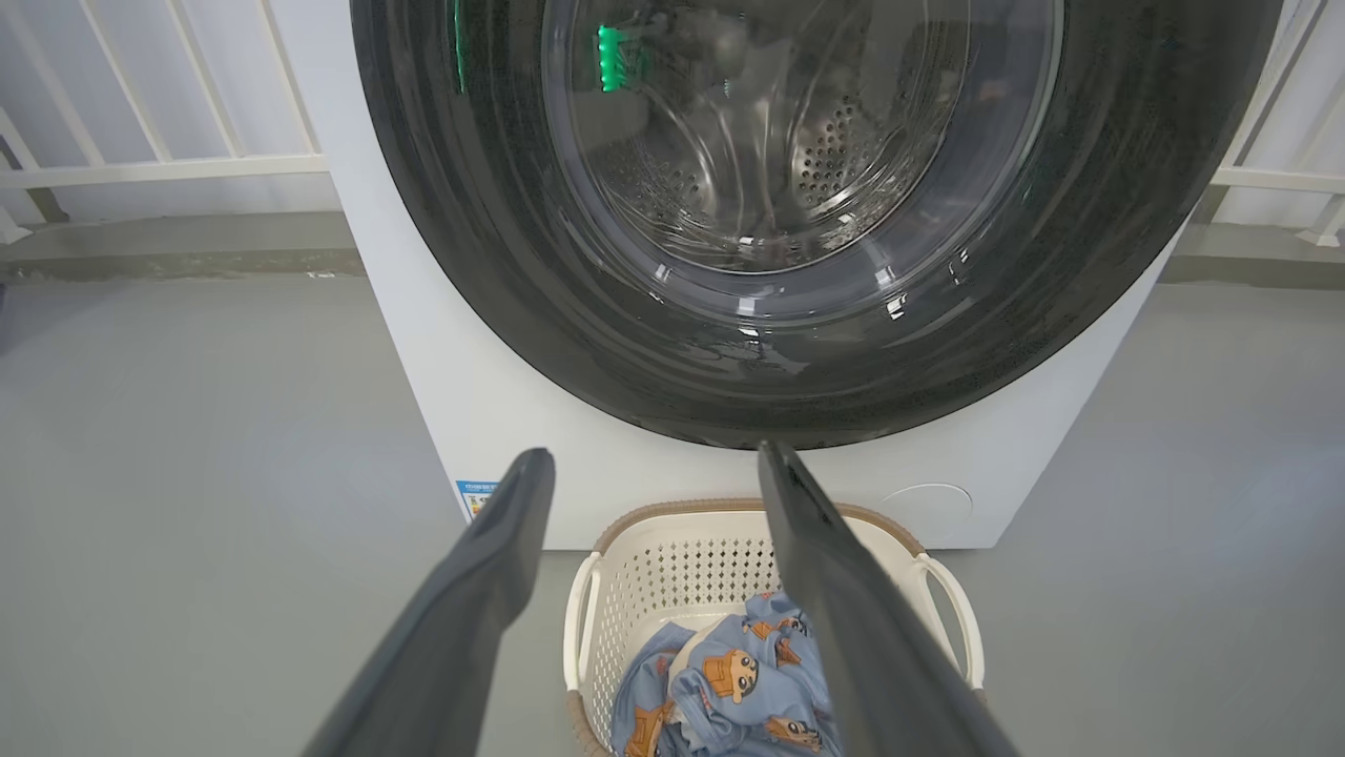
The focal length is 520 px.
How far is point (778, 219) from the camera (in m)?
0.378
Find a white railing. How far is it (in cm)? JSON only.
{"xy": [158, 167], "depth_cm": 97.9}
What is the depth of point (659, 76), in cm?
32.2
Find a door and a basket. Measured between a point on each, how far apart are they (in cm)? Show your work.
Door: at (1051, 263), depth ≈ 30.6 cm
Basket: at (682, 558), depth ≈ 48.2 cm
Difference across the image ≈ 32.4 cm
Depth difference = 48.2 - 30.6 = 17.6 cm
Total distance = √(difference across the image² + depth difference²) = √(32.4² + 17.6²) = 36.9 cm
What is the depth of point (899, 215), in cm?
36.4
